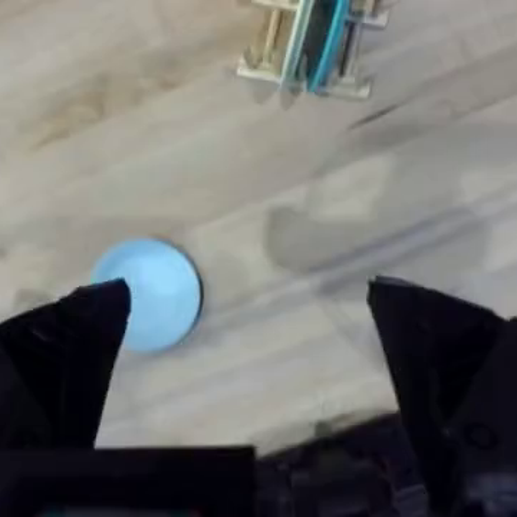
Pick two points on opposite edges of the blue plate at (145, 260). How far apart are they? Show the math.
Physical size ≈ 11.4 cm
Opposite edges: (126, 242), (177, 343)
Size in the image = √((177 − 126)² + (343 − 242)²) = 113 px
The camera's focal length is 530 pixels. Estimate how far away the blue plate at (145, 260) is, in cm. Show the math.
Distance from the camera = focal length × physical size ÷ size in the image = 530 × 11.4 ÷ 113 = 53.5 cm
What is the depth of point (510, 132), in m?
0.482
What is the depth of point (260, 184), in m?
0.513
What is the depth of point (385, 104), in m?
0.495
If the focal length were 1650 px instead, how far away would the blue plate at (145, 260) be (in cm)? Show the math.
Distance from the camera = focal length × physical size ÷ size in the image = 1650 × 11.4 ÷ 113 = 166.5 cm
